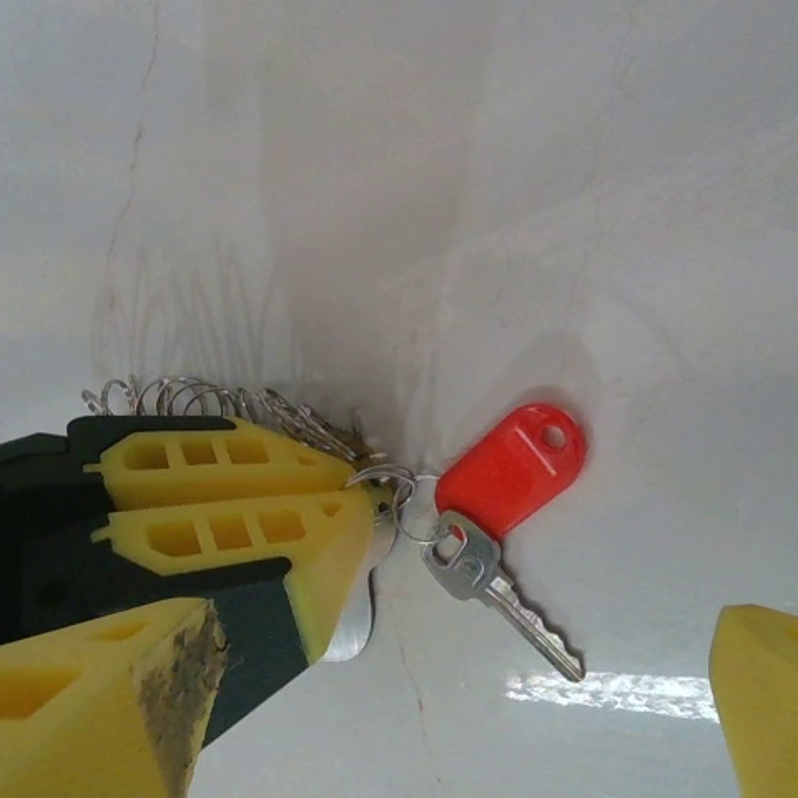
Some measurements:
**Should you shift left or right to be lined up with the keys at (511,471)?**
right

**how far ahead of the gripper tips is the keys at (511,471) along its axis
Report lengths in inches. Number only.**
2.6

